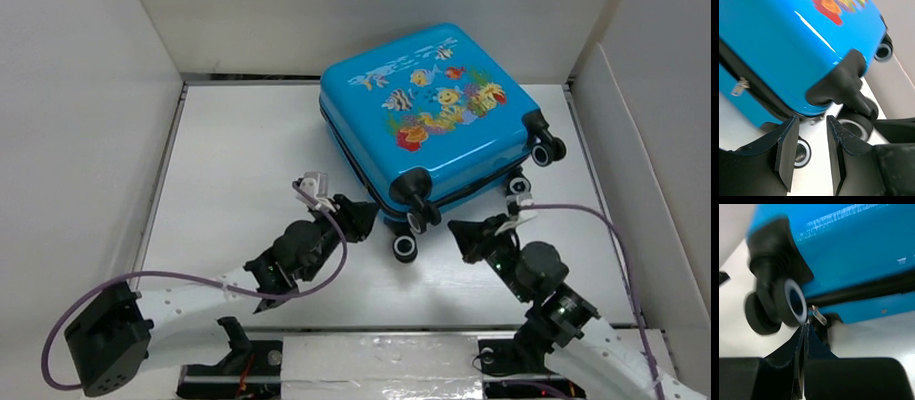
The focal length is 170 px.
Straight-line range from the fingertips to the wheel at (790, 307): 0.023 m.
